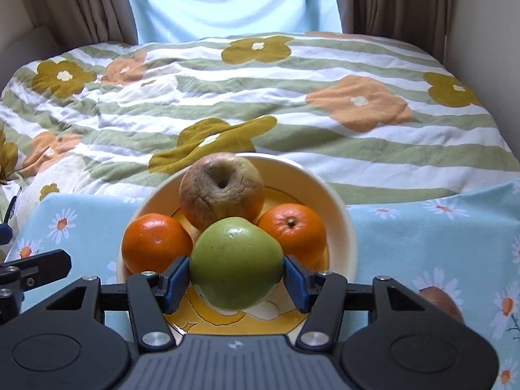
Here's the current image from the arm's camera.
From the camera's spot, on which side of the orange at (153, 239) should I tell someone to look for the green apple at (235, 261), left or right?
Right

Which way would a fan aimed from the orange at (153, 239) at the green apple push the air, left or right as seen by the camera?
Right

